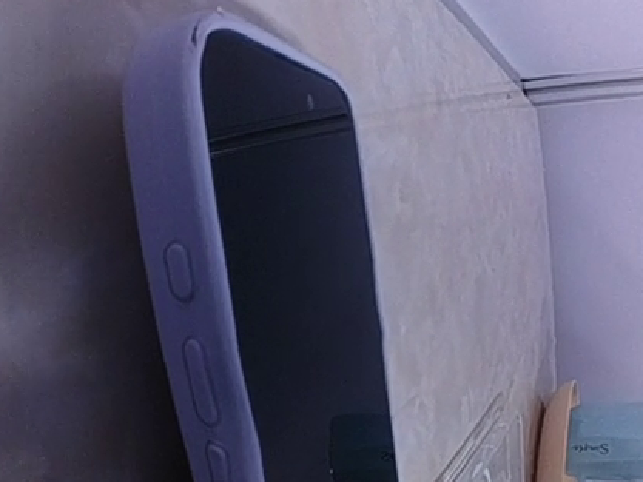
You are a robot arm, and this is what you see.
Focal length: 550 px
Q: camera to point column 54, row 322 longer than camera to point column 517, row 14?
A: no
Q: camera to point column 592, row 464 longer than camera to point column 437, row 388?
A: yes
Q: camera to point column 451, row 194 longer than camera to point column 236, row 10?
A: yes
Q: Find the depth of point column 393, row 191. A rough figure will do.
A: 18 centimetres
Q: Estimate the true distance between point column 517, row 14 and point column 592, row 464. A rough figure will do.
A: 41 centimetres
